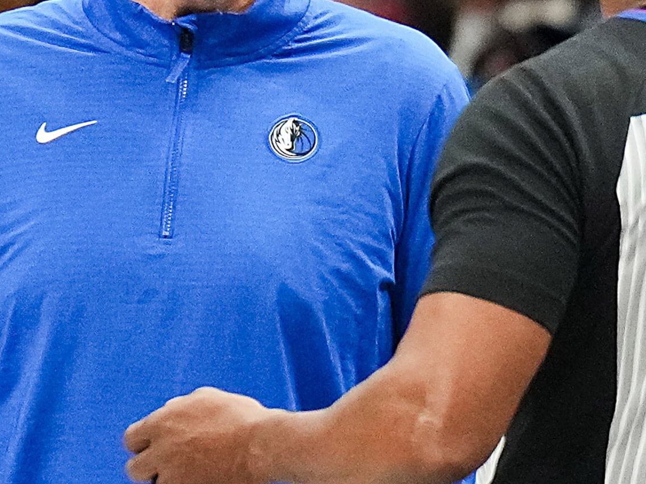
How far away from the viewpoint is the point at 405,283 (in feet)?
22.3

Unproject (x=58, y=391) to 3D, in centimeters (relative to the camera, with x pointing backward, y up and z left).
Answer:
(-646, -19, 33)

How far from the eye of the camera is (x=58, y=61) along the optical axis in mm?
6837

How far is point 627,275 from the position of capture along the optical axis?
556cm

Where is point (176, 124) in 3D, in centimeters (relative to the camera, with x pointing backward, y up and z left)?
(-669, 15, 19)

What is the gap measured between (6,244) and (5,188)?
0.11 m

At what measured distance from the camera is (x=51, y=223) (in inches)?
258

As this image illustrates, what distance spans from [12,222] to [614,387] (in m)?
1.23

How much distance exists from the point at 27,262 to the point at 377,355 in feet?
1.63

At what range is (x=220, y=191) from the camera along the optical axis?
6.57 metres

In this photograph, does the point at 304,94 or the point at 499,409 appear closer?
the point at 499,409

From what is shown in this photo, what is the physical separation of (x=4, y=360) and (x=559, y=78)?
1154 millimetres

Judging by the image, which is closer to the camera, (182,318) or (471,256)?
(471,256)

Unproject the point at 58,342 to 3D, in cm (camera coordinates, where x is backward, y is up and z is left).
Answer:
(-645, -13, 33)

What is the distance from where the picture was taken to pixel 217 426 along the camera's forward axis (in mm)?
5754

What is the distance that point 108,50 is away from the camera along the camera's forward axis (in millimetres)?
6848

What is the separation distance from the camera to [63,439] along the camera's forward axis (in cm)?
645

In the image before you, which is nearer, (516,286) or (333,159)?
(516,286)

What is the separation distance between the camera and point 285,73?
6845 millimetres

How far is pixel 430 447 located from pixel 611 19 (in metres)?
0.75

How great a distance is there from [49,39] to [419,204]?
0.56 meters
